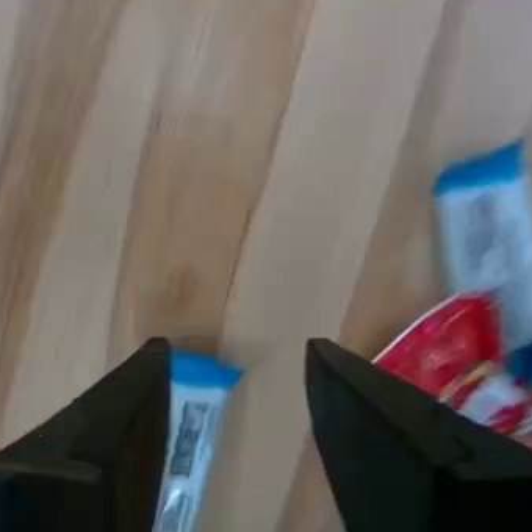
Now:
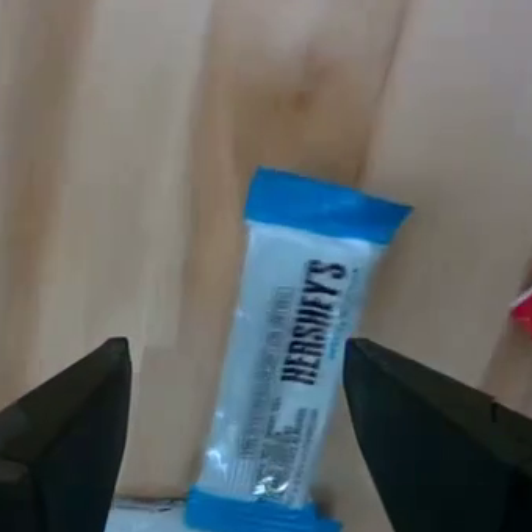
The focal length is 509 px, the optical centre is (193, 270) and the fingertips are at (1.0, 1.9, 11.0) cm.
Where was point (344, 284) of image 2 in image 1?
[206, 416]
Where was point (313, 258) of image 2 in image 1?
[190, 400]
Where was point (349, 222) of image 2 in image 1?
[209, 381]
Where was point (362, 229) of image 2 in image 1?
[216, 384]
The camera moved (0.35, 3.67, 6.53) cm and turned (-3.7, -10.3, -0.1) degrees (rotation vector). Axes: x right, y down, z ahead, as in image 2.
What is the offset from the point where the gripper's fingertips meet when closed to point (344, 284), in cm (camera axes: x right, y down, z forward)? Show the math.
Match in image 1: (206, 416)
Lens distortion: small
With the camera's turn undone = (206, 416) rotated by (3.7, 10.3, 0.1) degrees = (298, 384)
Parallax in y = 384 - 284 = 100 px
Pixels from centre = 384 - 270 = 114 px
Depth = (focal length * move down - pixels from centre * move ahead) / parallax = (509 * 3.67 - 114 * 6.53) / 100 = (1868.03 - 744.42) / 100 = 1123.61 / 100 = 11.2 cm
Right of the camera = (x - centre x) * depth / focal length = (344 - 193) * 11.2 / 509 = 3.3 cm
Down from the camera = (y - centre y) * depth / focal length = (284 - 270) * 11.2 / 509 = 0.3 cm
From the fingertips = (right, down, depth) - fingertips = (3.3, 0.3, 11.2) - (1.0, 1.9, 11.0) = (2.3, -1.6, 0.2) cm
If I closed now, would that point be between the fingertips? maybe
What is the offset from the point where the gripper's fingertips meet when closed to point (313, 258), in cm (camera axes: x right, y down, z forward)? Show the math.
Match in image 1: (190, 400)
Lens distortion: small
With the camera's turn undone = (190, 400) rotated by (3.7, 10.3, 0.1) degrees = (282, 367)
Parallax in y = 367 - 258 = 109 px
Pixels from centre = 367 - 270 = 97 px
Depth = (focal length * move down - pixels from centre * move ahead) / parallax = (509 * 3.67 - 97 * 6.53) / 109 = (1868.03 - 633.41) / 109 = 1234.62 / 109 = 11.3 cm
Right of the camera = (x - centre x) * depth / focal length = (313 - 193) * 11.3 / 509 = 2.7 cm
Down from the camera = (y - centre y) * depth / focal length = (258 - 270) * 11.3 / 509 = -0.3 cm
From the fingertips = (right, down, depth) - fingertips = (2.7, -0.3, 11.3) - (1.0, 1.9, 11.0) = (1.7, -2.2, 0.3) cm
If I closed now, would that point be between the fingertips? no
